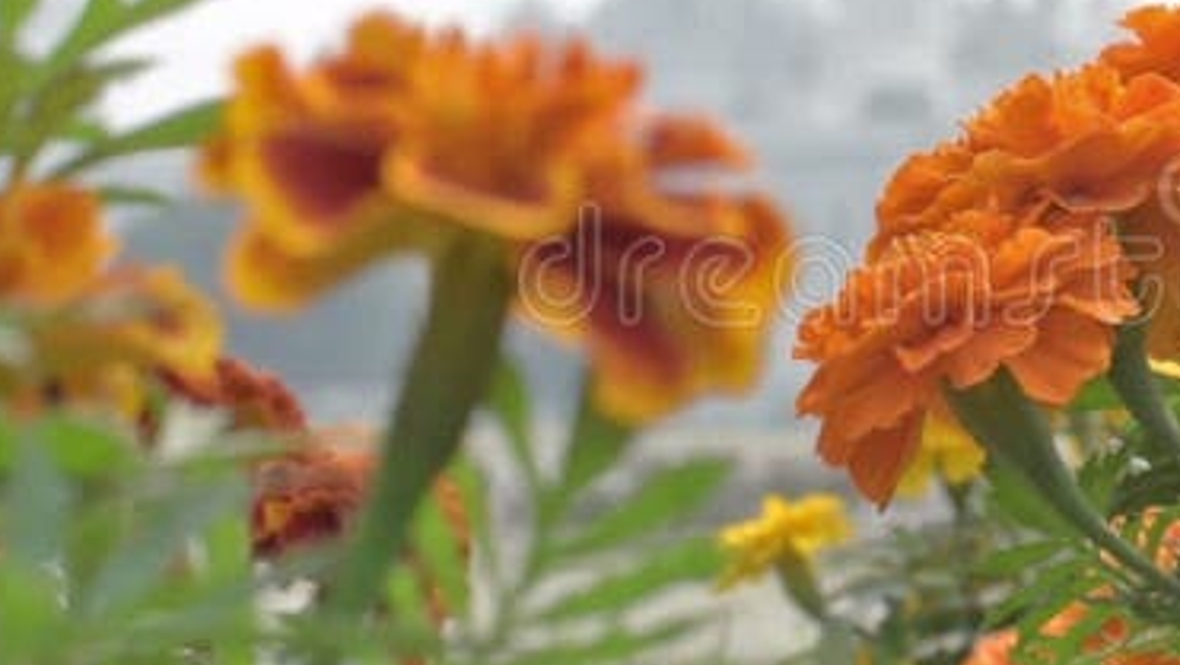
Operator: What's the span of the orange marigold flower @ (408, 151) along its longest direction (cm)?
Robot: 5 centimetres.
